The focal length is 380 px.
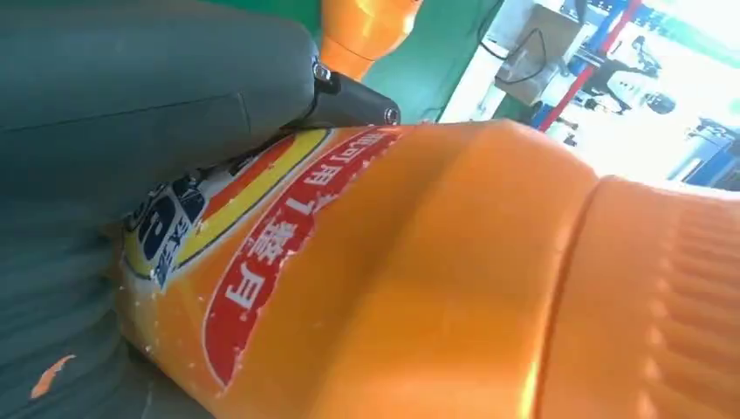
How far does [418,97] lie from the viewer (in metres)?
0.685

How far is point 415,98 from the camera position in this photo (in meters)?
0.679

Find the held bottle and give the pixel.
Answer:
[419, 279]
